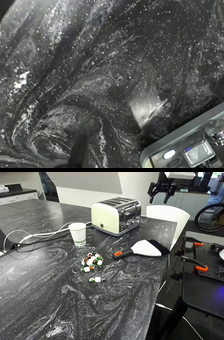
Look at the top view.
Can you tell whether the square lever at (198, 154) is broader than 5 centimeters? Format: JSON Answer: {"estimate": false}
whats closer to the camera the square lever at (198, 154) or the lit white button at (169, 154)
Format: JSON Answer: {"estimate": "square lever"}
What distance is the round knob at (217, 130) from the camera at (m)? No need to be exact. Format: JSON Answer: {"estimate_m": 0.31}
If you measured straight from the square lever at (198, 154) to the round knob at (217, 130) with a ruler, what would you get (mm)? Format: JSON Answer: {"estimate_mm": 41}
